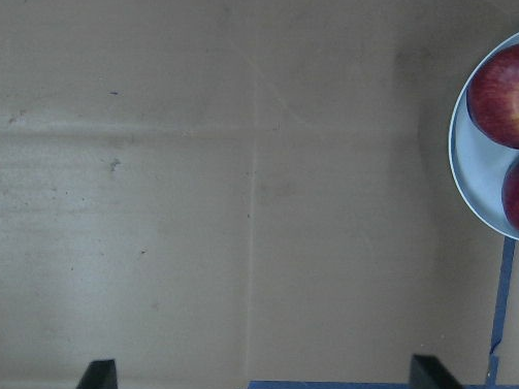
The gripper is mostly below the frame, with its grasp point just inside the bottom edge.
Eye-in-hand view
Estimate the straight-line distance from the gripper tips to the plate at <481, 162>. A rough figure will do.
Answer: about 333 millimeters
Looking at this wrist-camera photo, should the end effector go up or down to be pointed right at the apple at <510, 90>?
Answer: up
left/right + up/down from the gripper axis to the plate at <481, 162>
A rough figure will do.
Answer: 206 millimeters right, 64 millimeters up
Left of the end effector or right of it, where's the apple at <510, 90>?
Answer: right
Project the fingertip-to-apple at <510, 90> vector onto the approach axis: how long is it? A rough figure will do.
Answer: about 188 millimeters
